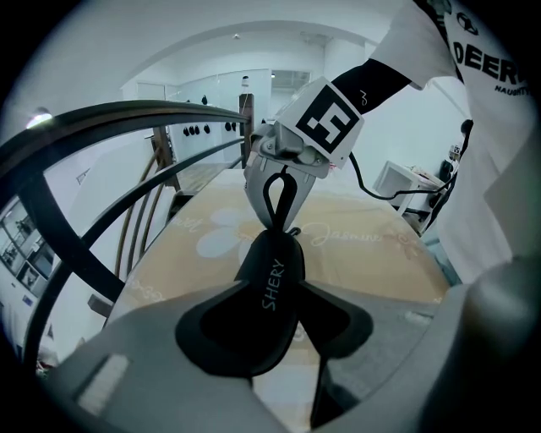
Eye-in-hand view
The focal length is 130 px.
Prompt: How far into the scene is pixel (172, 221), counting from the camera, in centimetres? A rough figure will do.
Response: That's 23 centimetres.

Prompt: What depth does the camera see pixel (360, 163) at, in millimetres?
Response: Estimated at 1406 millimetres.

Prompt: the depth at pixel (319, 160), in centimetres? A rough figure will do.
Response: Maybe 15 centimetres.

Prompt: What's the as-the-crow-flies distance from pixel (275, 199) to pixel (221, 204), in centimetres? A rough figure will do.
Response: Roughly 13 centimetres in a straight line.

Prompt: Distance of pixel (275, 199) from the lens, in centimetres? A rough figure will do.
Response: Somewhere near 32 centimetres.

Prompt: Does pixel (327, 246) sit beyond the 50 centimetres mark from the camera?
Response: no

